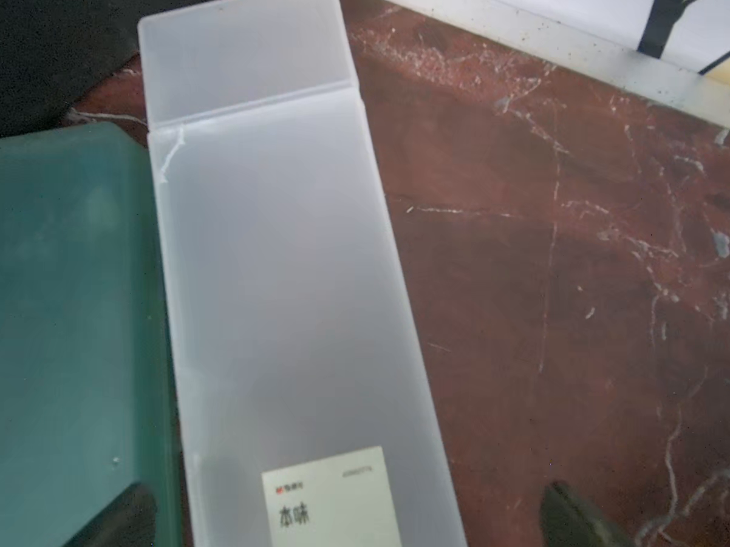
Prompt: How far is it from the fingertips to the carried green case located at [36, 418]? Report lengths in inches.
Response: around 3.5 in

